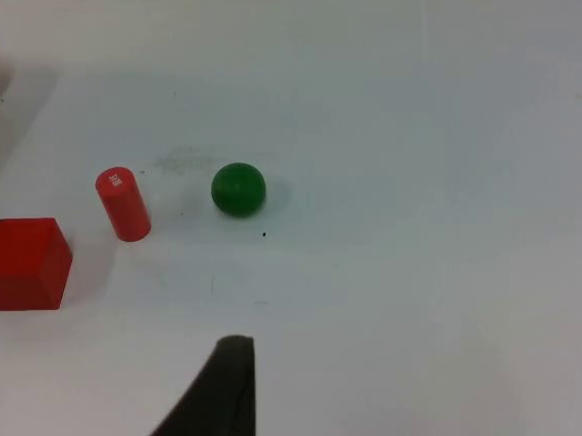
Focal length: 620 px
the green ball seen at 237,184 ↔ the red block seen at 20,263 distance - 6.5 inches.
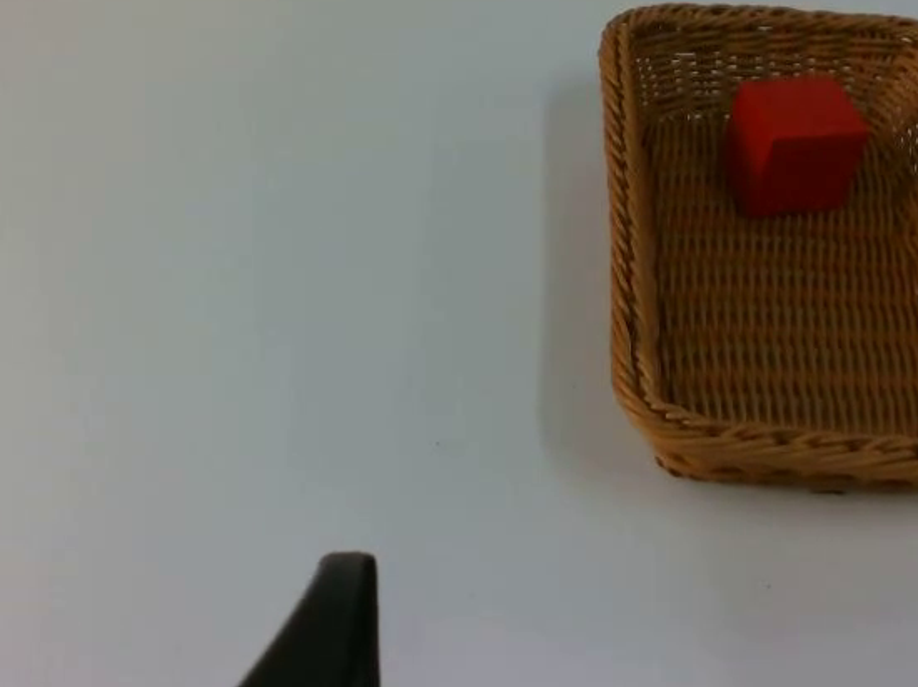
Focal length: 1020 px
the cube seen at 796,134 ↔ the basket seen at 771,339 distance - 3.9 inches.
